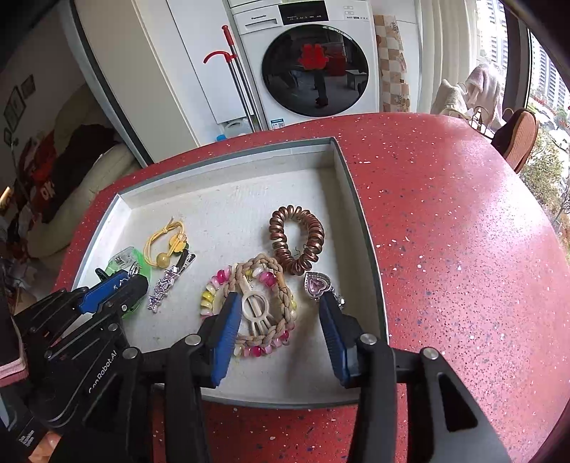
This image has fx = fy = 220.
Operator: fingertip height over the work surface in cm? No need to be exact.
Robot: I'd estimate 2 cm.
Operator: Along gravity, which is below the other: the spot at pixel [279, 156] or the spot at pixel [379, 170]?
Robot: It's the spot at pixel [379, 170].
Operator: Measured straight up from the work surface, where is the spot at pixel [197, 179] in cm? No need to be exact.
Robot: Its height is 2 cm.
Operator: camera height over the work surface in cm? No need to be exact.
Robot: It's 14 cm up.
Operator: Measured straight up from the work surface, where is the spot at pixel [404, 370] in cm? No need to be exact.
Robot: It's 6 cm up.
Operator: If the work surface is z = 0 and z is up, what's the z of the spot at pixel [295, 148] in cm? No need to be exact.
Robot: It's 3 cm up.
